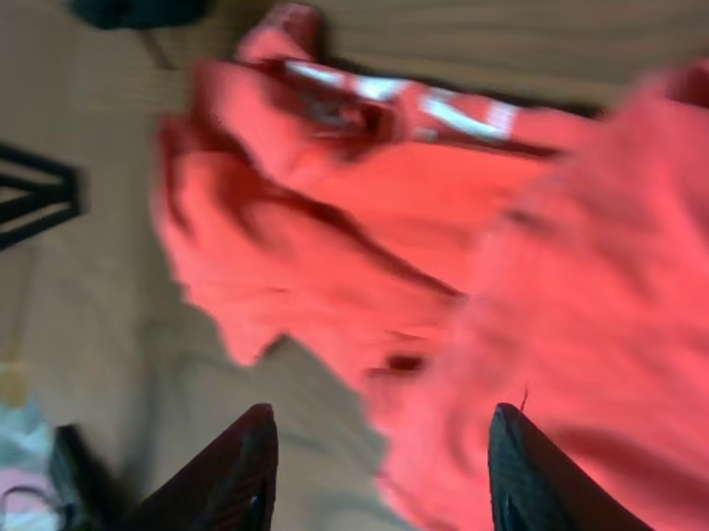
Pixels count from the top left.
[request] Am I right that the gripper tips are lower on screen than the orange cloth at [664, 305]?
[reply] Yes
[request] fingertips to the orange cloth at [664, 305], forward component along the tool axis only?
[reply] ~68 mm
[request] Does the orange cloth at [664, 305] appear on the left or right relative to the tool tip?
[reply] Right
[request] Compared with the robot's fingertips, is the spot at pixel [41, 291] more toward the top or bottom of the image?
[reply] Top
